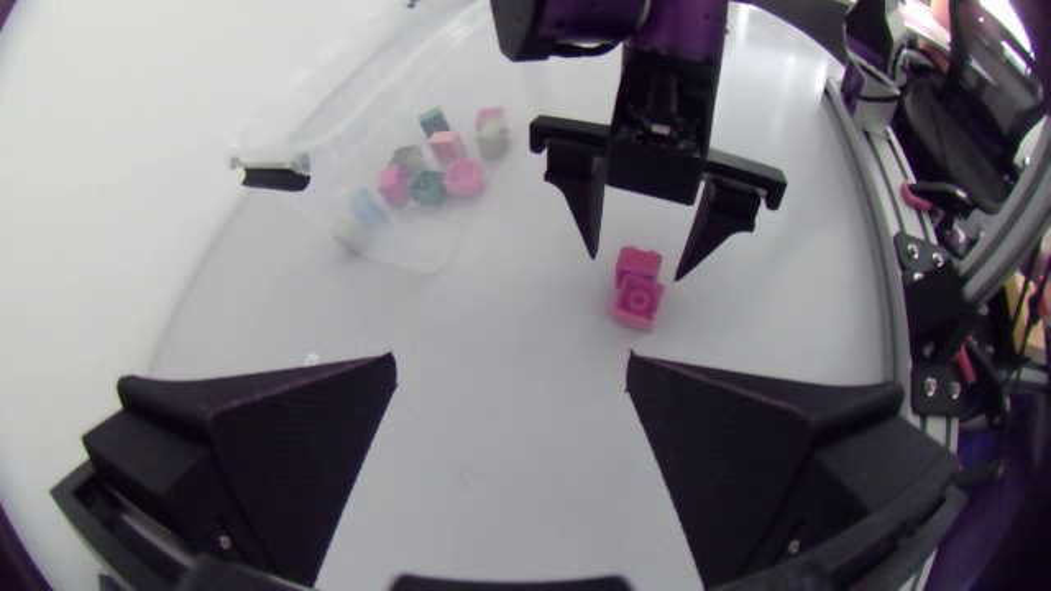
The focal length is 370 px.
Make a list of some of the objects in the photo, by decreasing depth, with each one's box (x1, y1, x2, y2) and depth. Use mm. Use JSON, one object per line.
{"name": "gray green toy brick", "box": [478, 120, 511, 161], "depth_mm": 374}
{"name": "pink toy brick", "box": [443, 159, 484, 197], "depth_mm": 353}
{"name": "gray green toy brick", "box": [411, 171, 447, 207], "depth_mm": 305}
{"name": "pink toy brick", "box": [429, 131, 465, 166], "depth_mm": 300}
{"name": "pink toy brick", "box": [616, 246, 662, 287], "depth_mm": 262}
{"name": "gray green toy brick", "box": [391, 146, 424, 179], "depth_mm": 259}
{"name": "pink toy brick", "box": [611, 274, 665, 332], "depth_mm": 258}
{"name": "pink toy brick", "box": [379, 164, 411, 207], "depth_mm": 256}
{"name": "clear plastic tray", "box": [232, 0, 535, 273], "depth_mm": 183}

